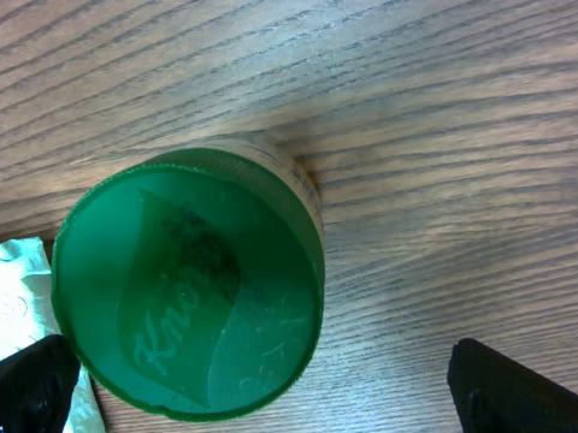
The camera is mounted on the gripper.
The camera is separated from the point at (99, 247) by 8.6 cm.
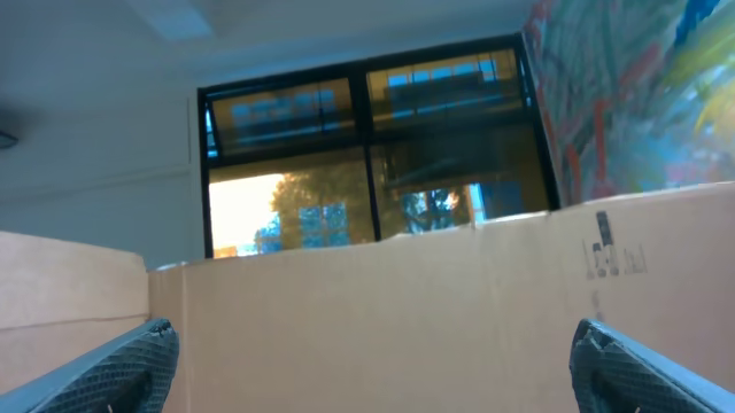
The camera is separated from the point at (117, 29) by 196.5 cm.
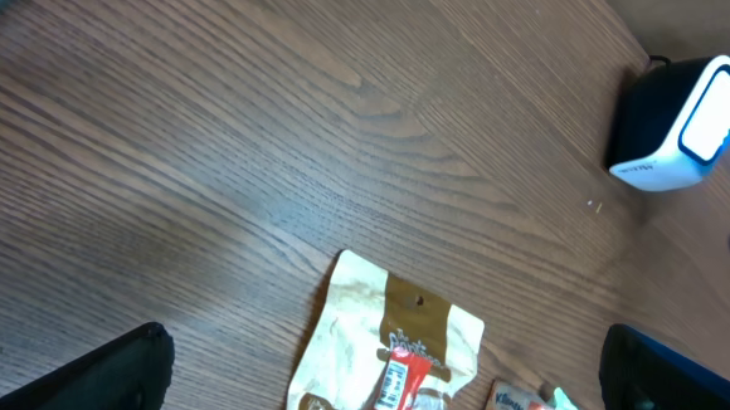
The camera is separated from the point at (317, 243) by 28.3 cm.
